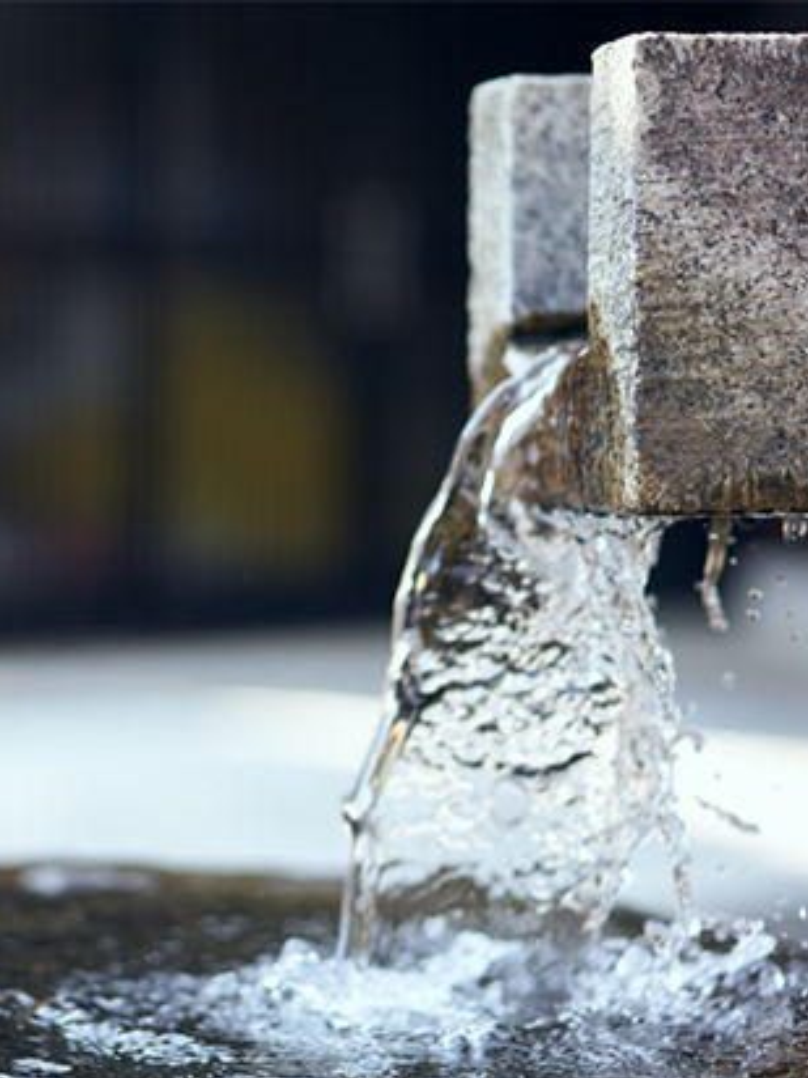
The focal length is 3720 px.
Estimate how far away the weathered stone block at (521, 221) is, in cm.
155.2
